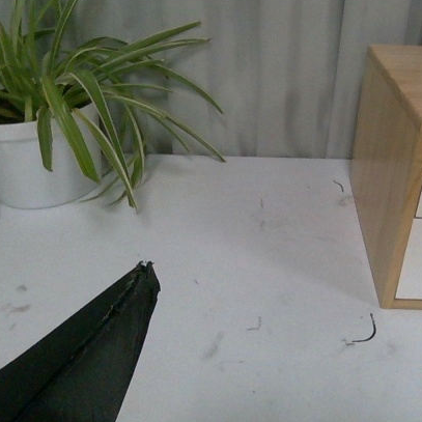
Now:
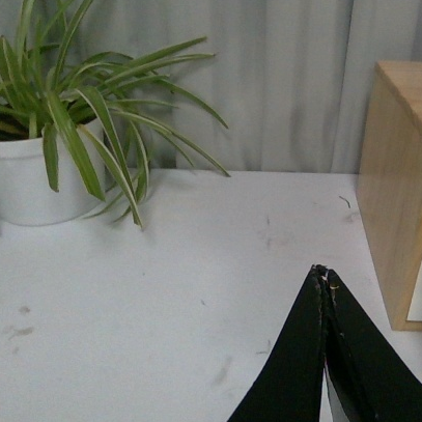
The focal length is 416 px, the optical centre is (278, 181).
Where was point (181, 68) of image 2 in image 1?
[176, 53]
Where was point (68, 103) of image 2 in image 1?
[64, 87]
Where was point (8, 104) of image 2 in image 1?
[4, 88]
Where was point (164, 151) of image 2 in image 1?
[160, 137]
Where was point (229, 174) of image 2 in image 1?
[225, 159]
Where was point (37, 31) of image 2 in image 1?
[32, 16]
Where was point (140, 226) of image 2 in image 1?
[135, 209]
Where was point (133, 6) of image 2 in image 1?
out of view
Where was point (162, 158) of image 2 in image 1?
[158, 143]
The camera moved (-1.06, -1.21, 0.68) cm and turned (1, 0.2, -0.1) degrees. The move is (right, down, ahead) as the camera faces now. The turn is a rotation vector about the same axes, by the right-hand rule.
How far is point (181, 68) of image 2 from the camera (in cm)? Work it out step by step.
Same point in image 1: (176, 53)
Lens distortion: small
With the camera's turn undone = (176, 53) rotated by (-1, -0.2, 0.1) degrees = (175, 61)
Disparity in y = 61 - 68 = -7 px, too small to triangulate
Depth by eye ~ 60.5 cm
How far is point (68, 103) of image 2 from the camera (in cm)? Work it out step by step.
Same point in image 1: (64, 87)
Lens distortion: small
With the camera's turn undone = (64, 87) rotated by (-1, -0.2, 0.1) degrees = (63, 94)
Disparity in y = 94 - 103 = -9 px, too small to triangulate
Depth by eye ~ 48.7 cm
